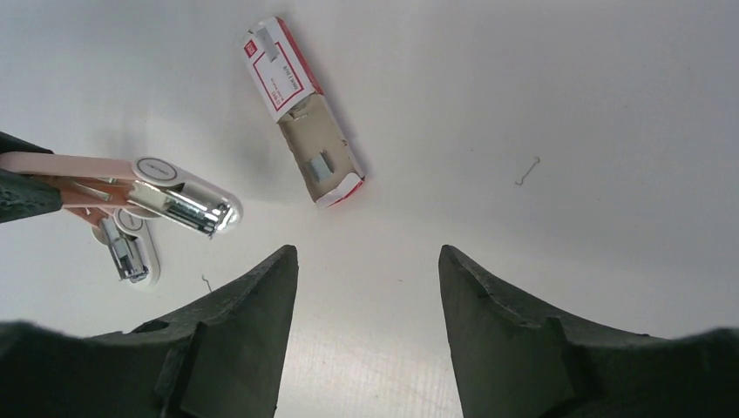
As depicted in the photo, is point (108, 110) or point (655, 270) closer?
point (655, 270)

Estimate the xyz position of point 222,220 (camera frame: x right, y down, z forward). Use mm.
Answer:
(-88, 7, 219)

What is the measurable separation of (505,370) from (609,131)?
193 millimetres

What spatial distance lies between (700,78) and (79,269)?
46.4cm

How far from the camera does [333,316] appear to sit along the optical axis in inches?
10.03

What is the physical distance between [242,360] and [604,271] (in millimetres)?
206

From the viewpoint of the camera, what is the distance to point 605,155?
0.215m

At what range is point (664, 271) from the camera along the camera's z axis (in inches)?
8.03

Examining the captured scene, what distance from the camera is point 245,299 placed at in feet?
0.297

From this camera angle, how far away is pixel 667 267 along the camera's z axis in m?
0.204

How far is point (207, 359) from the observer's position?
0.066m

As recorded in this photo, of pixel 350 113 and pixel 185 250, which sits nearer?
pixel 350 113

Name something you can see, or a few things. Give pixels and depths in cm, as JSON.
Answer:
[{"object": "held stapler", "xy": [174, 198], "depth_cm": 20.8}, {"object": "box", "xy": [292, 87], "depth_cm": 25.4}]

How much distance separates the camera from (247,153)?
0.919ft

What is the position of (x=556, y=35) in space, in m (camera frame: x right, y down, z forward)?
(0.111, -0.106, 0.226)

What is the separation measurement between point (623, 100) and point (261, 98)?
0.782ft

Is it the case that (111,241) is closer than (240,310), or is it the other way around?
(240,310)

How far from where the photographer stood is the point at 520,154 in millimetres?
228
